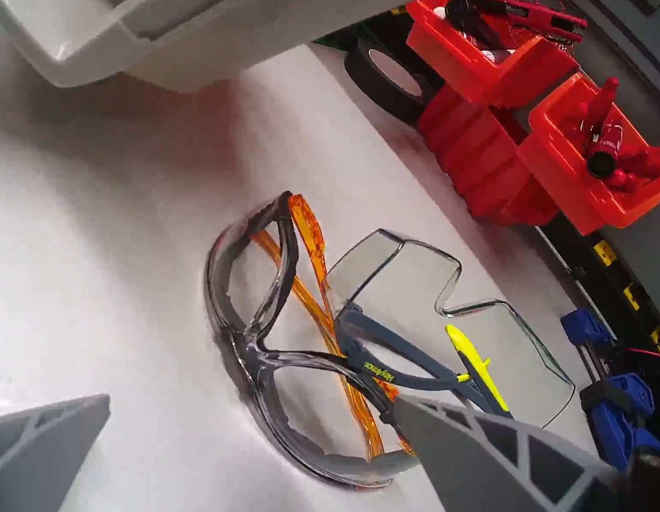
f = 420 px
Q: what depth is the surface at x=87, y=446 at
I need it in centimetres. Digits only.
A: 9
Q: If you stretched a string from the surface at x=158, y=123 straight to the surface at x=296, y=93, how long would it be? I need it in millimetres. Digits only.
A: 162
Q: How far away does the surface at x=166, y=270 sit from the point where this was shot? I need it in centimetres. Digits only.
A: 18
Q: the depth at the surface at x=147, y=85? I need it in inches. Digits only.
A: 10
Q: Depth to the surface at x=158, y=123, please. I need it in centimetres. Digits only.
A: 23
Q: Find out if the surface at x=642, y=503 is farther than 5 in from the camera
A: No
